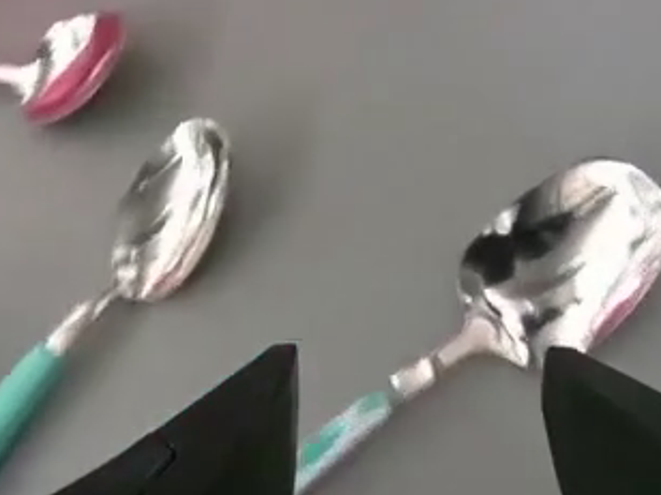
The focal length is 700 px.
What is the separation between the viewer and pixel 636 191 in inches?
6.28

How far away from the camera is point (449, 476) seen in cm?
17.4

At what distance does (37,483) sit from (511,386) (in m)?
0.144

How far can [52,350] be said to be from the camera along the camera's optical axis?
8.38 inches

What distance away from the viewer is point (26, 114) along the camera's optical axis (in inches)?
9.66

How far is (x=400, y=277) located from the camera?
194mm

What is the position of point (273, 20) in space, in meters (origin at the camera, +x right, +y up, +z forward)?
(-0.019, 0.076, 0.235)

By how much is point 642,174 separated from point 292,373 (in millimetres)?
109

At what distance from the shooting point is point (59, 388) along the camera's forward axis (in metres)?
0.220

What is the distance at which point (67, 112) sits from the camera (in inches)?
9.51

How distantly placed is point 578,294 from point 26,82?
7.91 inches

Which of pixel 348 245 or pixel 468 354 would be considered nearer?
pixel 468 354

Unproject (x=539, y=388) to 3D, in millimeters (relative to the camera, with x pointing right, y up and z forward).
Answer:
(53, -36, 173)

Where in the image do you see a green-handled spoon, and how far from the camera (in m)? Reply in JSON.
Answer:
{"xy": [164, 215], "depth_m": 0.208}

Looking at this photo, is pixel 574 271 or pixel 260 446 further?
pixel 574 271

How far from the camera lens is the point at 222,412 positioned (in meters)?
0.080

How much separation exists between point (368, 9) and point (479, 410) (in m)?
0.130

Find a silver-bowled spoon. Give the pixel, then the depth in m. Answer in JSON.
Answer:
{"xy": [569, 258], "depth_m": 0.163}

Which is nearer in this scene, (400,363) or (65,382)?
(400,363)
